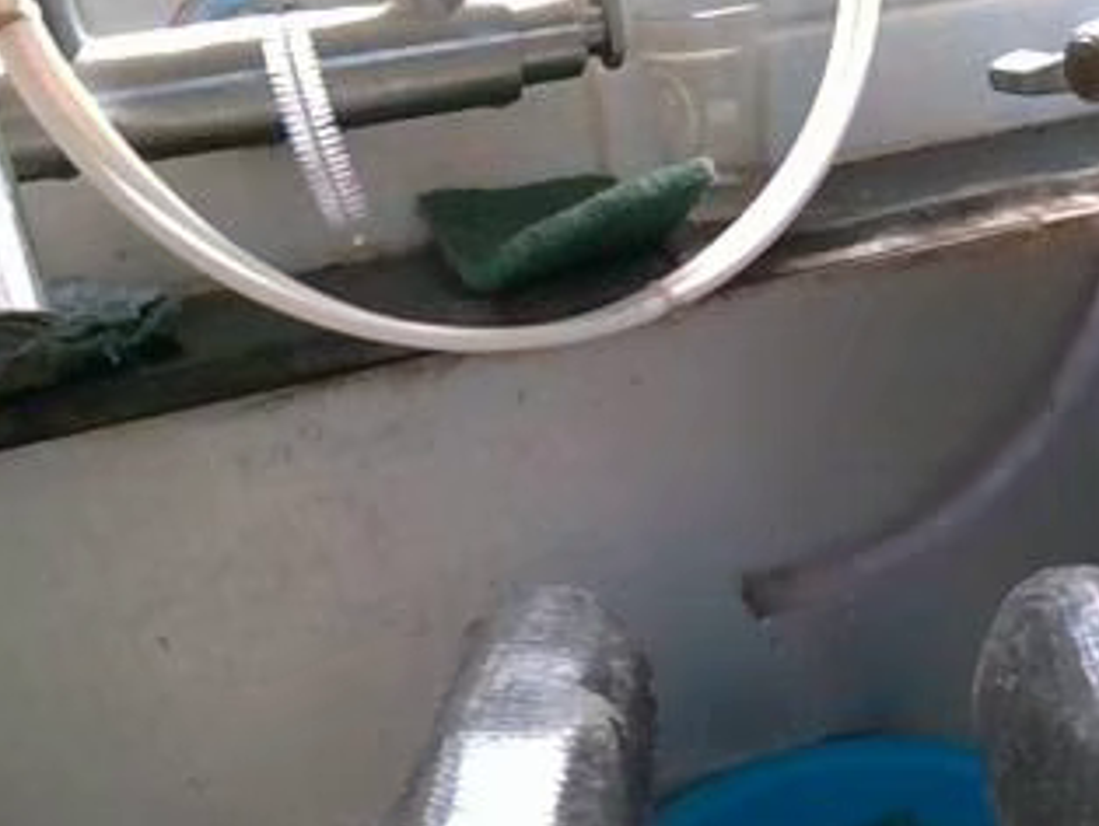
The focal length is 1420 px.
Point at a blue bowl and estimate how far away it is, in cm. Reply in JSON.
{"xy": [820, 792], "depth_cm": 43.6}
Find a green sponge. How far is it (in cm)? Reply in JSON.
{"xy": [509, 239], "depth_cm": 38.2}
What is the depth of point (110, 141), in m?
0.325
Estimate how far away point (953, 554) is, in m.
0.446
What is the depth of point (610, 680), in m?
0.081
